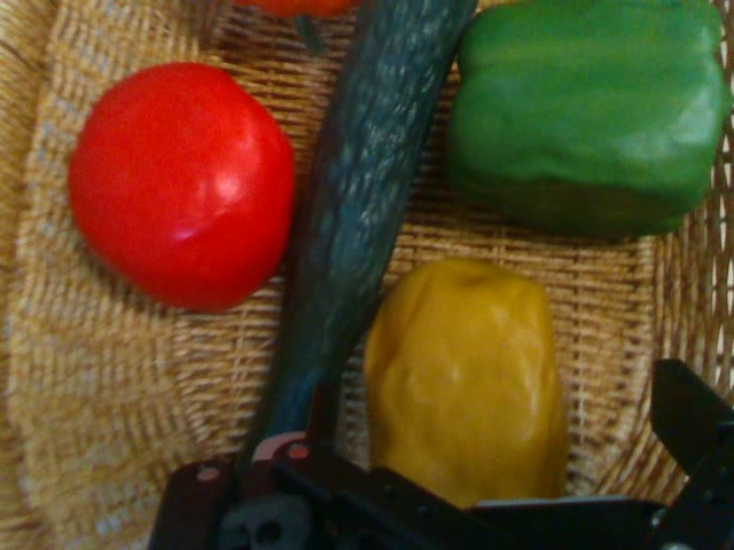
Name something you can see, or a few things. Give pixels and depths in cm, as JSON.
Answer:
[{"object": "yellow pepper", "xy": [465, 378], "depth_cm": 19.0}]

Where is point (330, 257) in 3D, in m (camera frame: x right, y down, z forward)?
(-0.011, -0.005, 0.215)

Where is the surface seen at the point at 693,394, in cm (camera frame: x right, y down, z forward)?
(7.0, 2.6, 15.1)

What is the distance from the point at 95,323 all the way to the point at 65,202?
0.044 metres

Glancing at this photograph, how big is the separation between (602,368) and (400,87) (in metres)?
0.115

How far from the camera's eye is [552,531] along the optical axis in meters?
0.108

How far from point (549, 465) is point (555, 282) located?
7.6 cm

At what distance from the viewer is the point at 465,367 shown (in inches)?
7.53

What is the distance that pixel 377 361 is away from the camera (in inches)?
8.05

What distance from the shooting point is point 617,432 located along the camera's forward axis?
231 mm

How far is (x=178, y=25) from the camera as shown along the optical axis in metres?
0.278

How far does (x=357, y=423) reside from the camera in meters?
0.240

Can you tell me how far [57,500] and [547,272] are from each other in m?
0.174

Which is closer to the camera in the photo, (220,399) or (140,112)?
(140,112)

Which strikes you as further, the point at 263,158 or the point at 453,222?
the point at 453,222

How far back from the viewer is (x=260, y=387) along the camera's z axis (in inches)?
9.64

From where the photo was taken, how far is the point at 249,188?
0.671 ft
